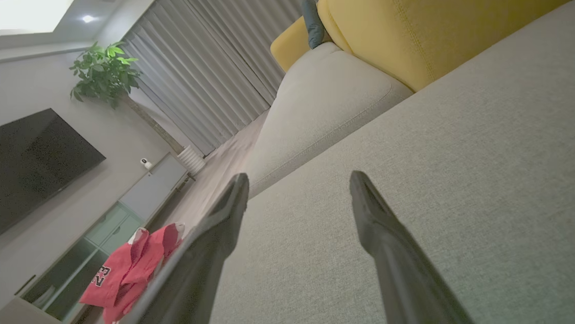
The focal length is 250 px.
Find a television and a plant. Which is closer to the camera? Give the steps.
Television: at (24, 166), depth ≈ 206.8 cm
Plant: at (104, 70), depth ≈ 294.5 cm
Compare the depths: 206.8 < 294.5
Closer: television
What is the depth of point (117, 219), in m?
2.221
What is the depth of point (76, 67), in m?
2.905
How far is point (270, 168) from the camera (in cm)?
71.5
